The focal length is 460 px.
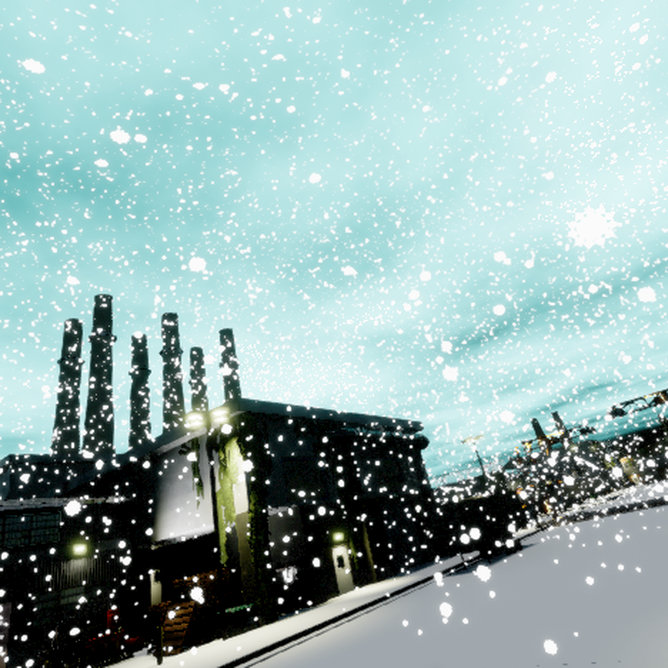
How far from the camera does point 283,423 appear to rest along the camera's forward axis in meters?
29.3

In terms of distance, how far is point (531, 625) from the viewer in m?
12.5

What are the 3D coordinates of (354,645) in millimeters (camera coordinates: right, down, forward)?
(634, 9744, 15031)

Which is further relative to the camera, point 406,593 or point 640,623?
point 406,593

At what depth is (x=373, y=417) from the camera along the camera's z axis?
118 feet

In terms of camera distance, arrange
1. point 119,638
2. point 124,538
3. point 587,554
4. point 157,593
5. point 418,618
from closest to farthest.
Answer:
point 418,618 < point 587,554 < point 119,638 < point 124,538 < point 157,593

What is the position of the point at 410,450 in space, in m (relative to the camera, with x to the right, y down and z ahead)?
(6.65, 10.21, 40.84)

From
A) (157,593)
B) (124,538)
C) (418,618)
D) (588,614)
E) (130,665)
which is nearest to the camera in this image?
(588,614)

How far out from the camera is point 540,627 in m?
12.2

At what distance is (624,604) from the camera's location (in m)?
12.5

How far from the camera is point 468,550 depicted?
2716 centimetres

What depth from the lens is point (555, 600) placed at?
584 inches

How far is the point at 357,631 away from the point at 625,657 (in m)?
10.6

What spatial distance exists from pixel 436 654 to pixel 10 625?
21.4 meters

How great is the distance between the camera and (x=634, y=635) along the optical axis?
9.91 m

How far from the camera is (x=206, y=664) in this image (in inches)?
631

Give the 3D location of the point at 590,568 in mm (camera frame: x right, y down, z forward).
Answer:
(10134, 9304, 18895)

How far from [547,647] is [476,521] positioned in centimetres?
2479

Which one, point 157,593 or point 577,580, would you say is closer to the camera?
point 577,580

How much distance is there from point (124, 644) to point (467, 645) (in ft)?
69.8

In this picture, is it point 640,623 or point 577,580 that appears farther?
point 577,580

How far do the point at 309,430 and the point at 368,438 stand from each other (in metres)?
4.84

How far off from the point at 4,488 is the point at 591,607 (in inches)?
1940
